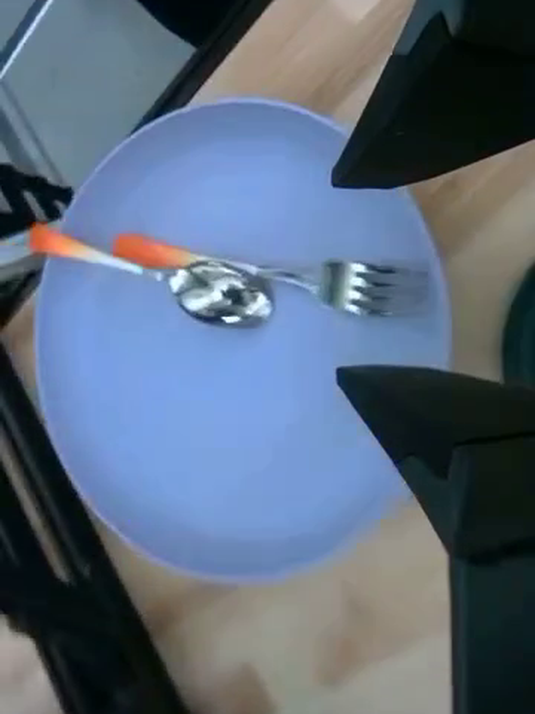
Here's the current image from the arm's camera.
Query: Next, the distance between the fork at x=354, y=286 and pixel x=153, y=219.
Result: Close to 13.5 cm.
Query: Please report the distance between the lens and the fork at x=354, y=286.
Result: Somewhere near 23.2 cm.
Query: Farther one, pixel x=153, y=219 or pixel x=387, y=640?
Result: Pixel x=153, y=219, it's more distant.
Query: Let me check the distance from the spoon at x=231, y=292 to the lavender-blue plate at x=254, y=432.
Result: Roughly 7.7 cm.
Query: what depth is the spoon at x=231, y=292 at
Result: Around 25.6 cm.
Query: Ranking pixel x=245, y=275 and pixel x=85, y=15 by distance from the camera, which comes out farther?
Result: Pixel x=85, y=15 is more distant.
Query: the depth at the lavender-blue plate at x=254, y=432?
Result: 26.6 cm or so.
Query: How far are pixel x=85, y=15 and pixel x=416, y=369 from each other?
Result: About 191.3 cm, straight-line.
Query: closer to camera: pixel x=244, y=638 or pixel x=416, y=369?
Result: Looks like pixel x=416, y=369.
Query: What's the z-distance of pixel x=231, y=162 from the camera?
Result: It's about 25.9 cm away.
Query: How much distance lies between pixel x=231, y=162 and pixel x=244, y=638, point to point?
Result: 26.2 cm
